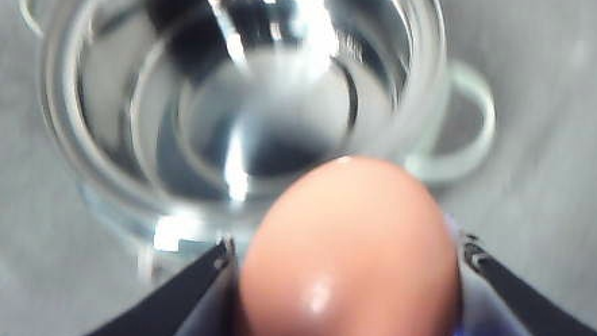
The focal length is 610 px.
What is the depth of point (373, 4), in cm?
39.2
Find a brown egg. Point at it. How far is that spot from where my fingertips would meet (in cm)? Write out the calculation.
Where the fingertips would meet: at (345, 253), depth ≈ 13.4 cm
Brown egg: at (349, 302), depth ≈ 10.8 cm
Forward = object depth - fingertip depth = 10.8 - 13.4 = -2.6 cm
Right of the fingertips ≈ 0.1 cm
Down from the fingertips ≈ 0.4 cm
Distance = √(forward² + right² + down²) = √((-2.6)² + 0.1² + 0.4²) = 2.6 cm
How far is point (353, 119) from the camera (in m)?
0.451
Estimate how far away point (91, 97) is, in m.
0.369
